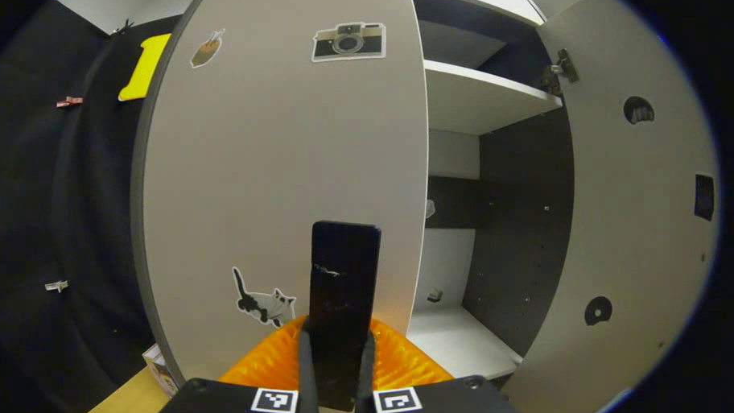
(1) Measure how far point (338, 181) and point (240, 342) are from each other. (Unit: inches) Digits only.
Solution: 6.6
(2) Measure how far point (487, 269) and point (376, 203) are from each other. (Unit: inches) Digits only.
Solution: 16.0
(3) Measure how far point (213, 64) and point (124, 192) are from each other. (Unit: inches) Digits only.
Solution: 24.1
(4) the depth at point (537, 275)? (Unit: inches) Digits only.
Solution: 12.7
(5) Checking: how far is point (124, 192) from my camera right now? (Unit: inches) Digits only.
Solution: 18.5
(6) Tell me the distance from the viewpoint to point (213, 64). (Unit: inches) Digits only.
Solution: 6.6
